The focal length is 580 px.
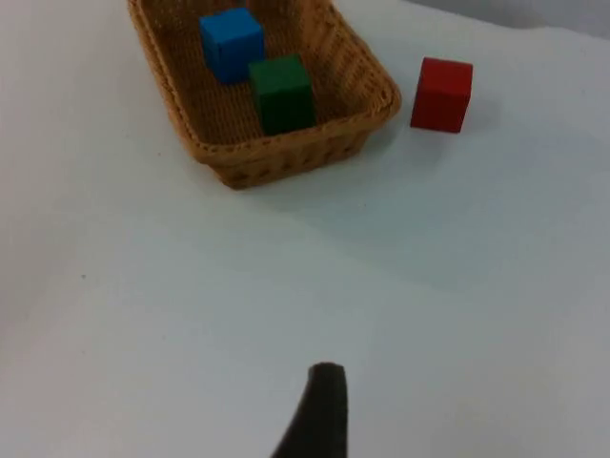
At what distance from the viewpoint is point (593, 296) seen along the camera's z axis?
0.46 meters

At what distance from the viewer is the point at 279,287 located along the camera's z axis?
0.46 m

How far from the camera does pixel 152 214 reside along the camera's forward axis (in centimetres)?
50.3

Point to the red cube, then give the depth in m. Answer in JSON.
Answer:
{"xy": [440, 93], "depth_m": 0.537}

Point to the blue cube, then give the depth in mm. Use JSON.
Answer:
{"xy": [231, 43], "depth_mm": 562}

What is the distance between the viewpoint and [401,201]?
0.52 meters

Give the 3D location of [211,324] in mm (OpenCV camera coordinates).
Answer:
(-70, 60, 436)

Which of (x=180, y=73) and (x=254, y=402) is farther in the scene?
(x=180, y=73)

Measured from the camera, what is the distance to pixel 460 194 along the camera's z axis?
20.56 inches

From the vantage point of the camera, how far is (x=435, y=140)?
56.5cm

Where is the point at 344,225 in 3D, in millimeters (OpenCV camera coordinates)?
(35, -17, 498)

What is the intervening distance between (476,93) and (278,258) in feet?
0.97

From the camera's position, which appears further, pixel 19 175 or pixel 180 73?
pixel 180 73

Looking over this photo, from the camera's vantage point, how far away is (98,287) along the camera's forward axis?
0.46 m

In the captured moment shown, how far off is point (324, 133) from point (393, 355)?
186 millimetres

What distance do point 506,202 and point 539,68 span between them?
21.3 cm

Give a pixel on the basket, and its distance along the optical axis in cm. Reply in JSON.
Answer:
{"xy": [287, 157], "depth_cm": 49.8}

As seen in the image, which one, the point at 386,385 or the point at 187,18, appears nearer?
the point at 386,385

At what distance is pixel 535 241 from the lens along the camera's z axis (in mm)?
489

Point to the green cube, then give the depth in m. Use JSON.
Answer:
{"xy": [281, 91], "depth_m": 0.514}

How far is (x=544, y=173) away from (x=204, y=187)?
31.2 centimetres
